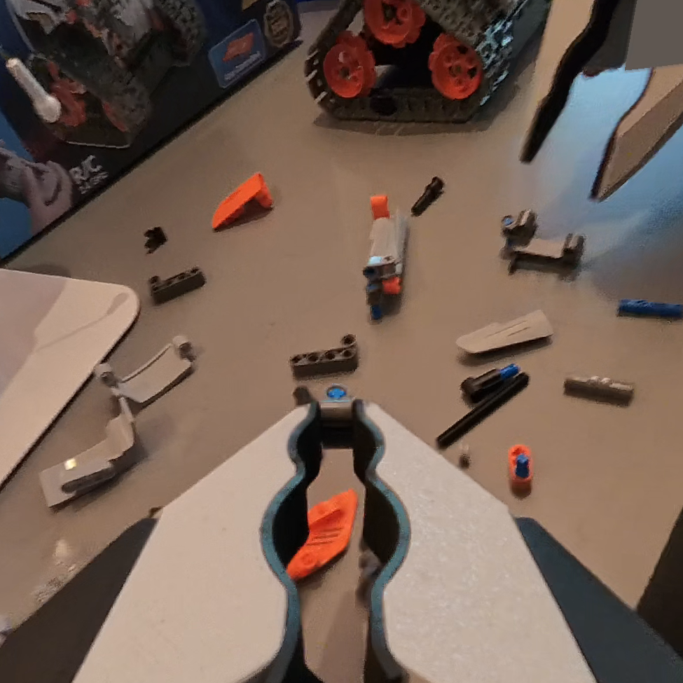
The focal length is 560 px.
In the actual world, the spot at pixel <83, 457> is how far from the spot at pixel <624, 679>? Roughly is fine.
10 in.
The spot at pixel <472, 602> — depth? Roughly is fine.
3 in.
i need the depth for the spot at pixel <176, 635>
Roughly is fine.
3 in.
How far is it from the spot at pixel <57, 407> over to the spot at pixel <344, 316>? Roughly is fine.
6 in.
Can you tell how far the spot at pixel <344, 316> is from the camera? Roughly is fine.
11 in.
Estimate the distance between the camera and the spot at pixel <83, 457>. Roughly is fine.
10 in.
What's the distance to the spot at pixel <57, 407> from the camera position? Roughly is fine.
11 in.
